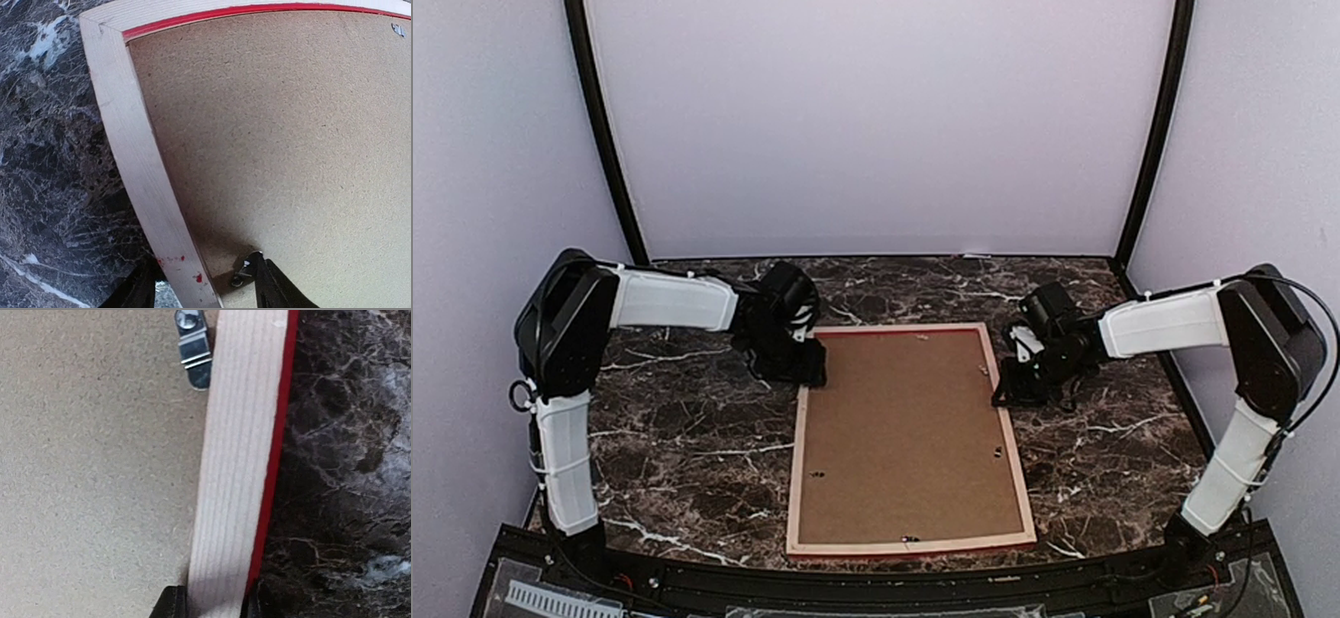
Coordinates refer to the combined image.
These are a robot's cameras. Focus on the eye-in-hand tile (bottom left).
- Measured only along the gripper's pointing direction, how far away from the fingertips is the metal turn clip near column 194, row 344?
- 0.027 metres.
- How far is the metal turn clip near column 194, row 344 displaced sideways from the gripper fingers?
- Left: 0.006 metres.
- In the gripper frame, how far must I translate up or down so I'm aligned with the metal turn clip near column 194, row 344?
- Up: 0.068 metres.
